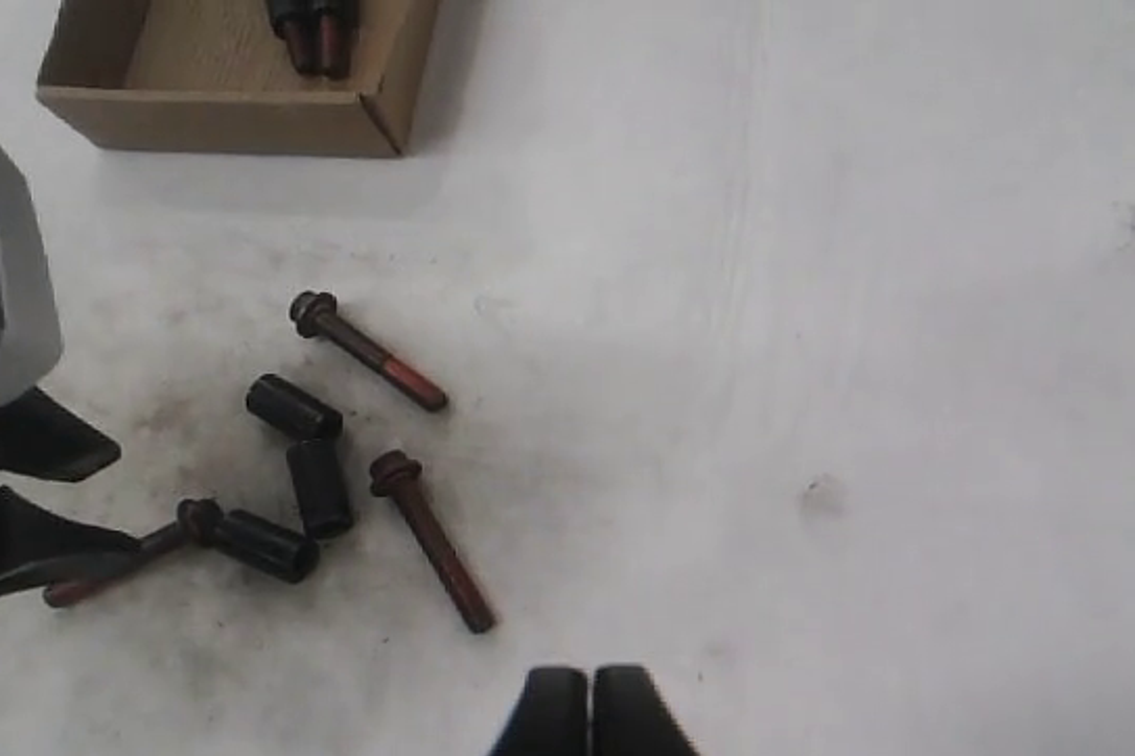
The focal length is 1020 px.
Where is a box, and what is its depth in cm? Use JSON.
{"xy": [233, 120], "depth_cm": 42.8}
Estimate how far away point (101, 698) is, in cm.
38.5
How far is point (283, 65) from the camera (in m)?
0.463
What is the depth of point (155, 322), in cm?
43.6
